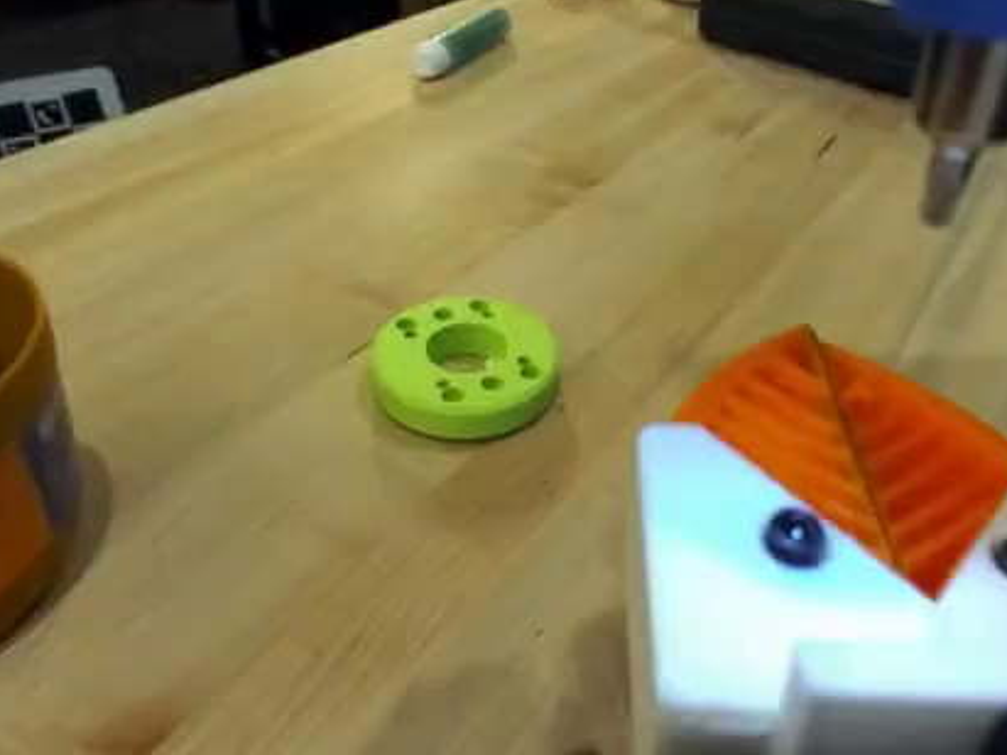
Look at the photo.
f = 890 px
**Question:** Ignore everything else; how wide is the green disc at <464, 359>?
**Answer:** 8.3cm

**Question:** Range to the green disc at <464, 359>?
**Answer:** 43.8cm

